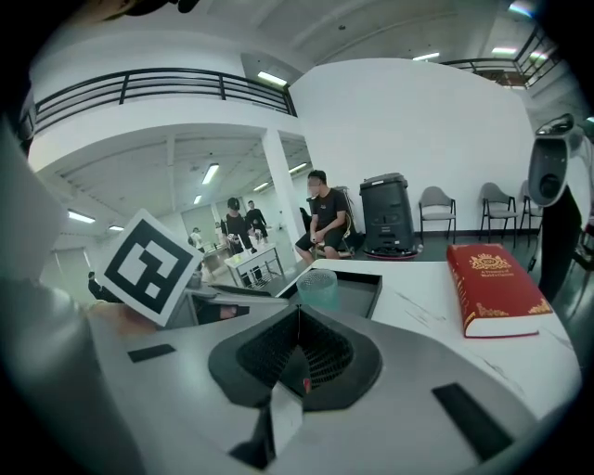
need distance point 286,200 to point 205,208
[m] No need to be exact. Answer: 4.2m.
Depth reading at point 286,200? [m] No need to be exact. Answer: 2.3m.
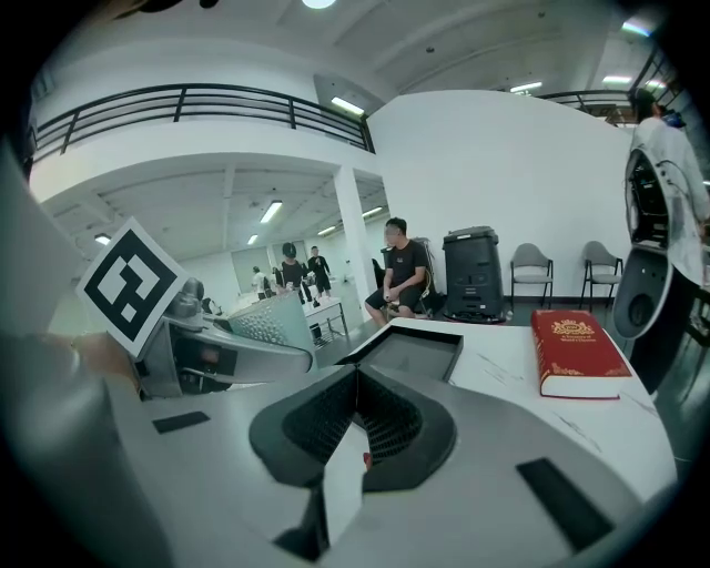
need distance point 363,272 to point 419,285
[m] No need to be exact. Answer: 1.0m.
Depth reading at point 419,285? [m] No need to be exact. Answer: 1.6m.
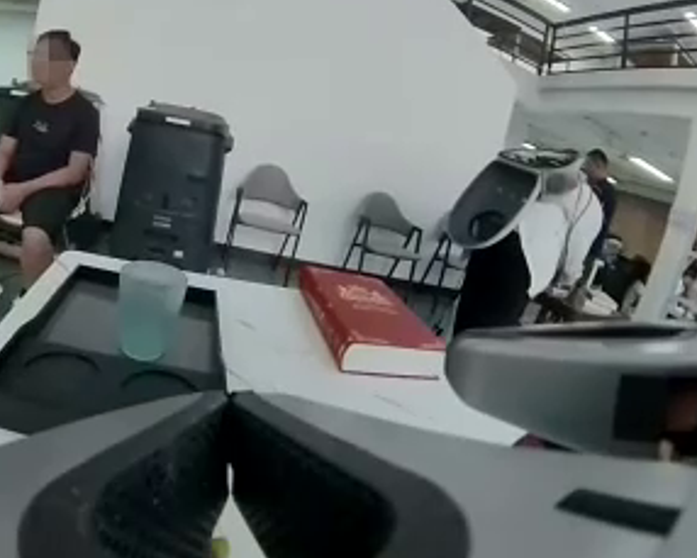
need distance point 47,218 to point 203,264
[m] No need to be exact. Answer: 1.1m.
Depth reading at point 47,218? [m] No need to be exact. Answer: 1.1m.
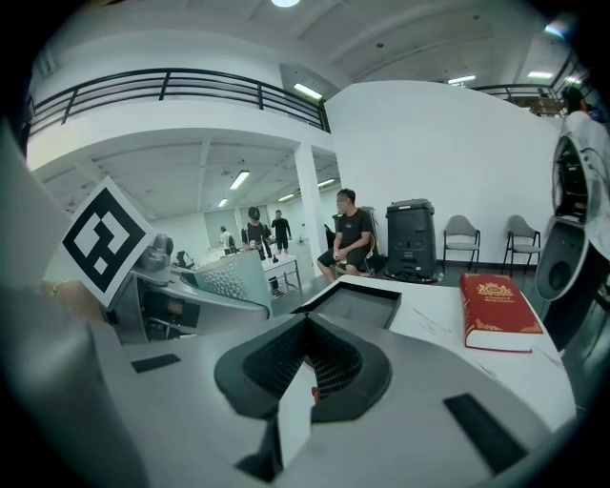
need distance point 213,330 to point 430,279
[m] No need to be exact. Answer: 2.1m.
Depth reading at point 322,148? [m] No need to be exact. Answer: 2.5m.
